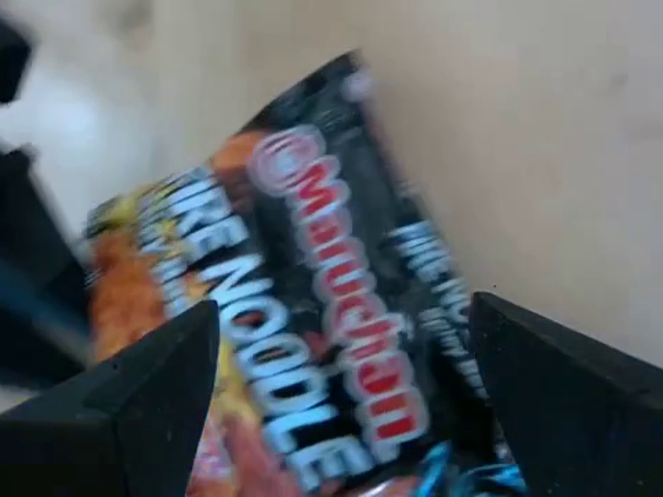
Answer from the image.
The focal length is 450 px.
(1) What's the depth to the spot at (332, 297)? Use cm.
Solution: 12.6 centimetres
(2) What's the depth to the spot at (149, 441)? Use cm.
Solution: 6.4 centimetres
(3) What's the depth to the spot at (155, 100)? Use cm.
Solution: 20.5 centimetres
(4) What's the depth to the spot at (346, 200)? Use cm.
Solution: 13.2 centimetres
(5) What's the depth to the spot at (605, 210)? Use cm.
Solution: 12.4 centimetres
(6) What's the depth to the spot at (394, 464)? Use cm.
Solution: 11.5 centimetres
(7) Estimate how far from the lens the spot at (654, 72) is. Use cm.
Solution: 12.8 centimetres
